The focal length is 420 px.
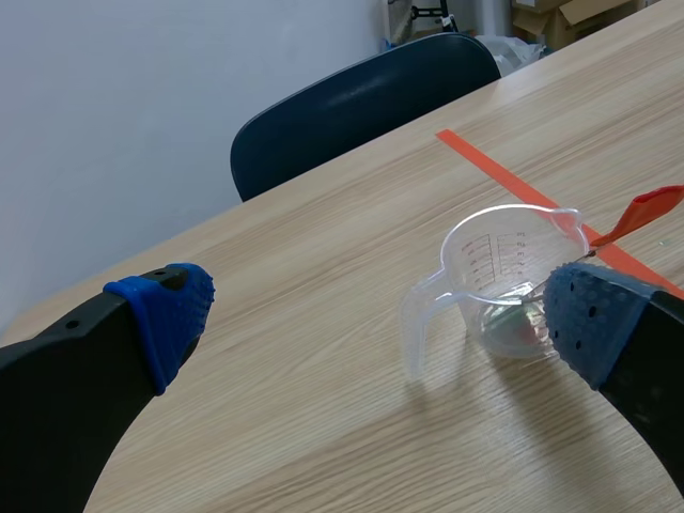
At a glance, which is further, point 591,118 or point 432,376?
point 591,118

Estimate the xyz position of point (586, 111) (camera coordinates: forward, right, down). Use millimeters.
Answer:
(504, 291, -186)

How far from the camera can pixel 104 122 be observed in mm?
721

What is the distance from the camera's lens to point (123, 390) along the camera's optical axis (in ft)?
0.266

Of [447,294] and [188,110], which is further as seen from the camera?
[188,110]

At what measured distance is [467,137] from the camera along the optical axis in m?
0.545

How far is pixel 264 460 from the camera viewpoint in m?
0.322

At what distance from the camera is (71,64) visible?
676mm

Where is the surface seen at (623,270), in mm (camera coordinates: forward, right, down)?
(337, 225, 5)

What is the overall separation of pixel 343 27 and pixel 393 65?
3.908 feet

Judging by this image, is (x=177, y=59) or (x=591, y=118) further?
(x=177, y=59)

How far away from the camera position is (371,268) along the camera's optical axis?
431 millimetres

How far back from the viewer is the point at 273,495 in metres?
0.301

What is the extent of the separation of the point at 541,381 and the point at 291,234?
0.325m

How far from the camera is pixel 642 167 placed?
0.411m

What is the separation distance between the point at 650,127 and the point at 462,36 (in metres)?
0.313

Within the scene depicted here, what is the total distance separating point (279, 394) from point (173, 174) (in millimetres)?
640

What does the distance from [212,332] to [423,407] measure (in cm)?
23.8

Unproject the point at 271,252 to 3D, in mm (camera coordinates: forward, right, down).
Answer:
(504, -88, -14)

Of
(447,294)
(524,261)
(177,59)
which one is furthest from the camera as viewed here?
(177,59)

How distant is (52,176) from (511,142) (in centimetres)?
66.5

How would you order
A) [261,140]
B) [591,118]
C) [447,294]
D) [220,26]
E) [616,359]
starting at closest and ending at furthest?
[616,359], [447,294], [591,118], [261,140], [220,26]

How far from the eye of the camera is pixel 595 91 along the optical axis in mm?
527
